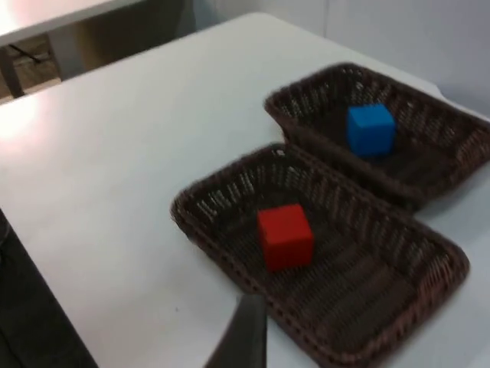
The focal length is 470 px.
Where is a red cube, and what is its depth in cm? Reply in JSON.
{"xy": [286, 235], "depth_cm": 49.4}
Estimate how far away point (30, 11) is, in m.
1.097
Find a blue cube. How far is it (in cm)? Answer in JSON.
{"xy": [370, 122], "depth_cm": 62.6}
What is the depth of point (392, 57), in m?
0.867
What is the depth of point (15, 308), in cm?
143.4
